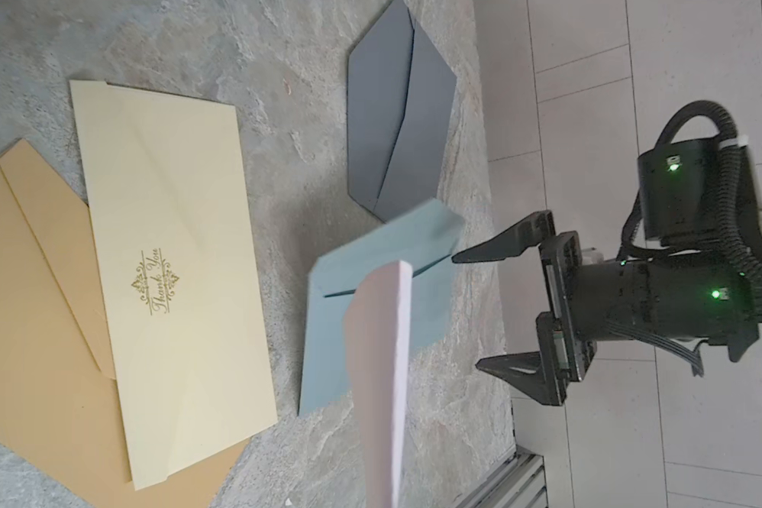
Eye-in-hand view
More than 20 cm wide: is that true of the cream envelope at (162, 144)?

no

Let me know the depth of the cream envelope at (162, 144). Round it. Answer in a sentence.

The depth of the cream envelope at (162, 144) is 32 cm.

